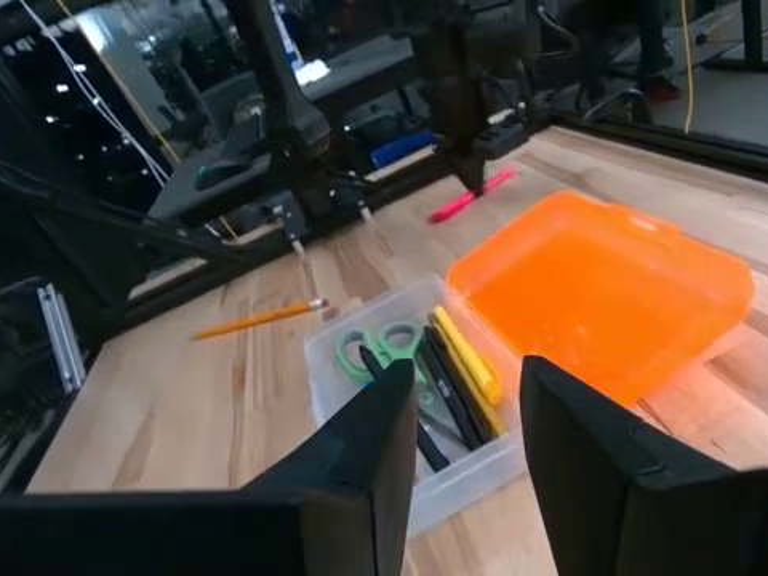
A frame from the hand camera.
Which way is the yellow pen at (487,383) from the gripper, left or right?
right
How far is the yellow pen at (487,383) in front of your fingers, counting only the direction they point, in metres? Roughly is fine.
0.21
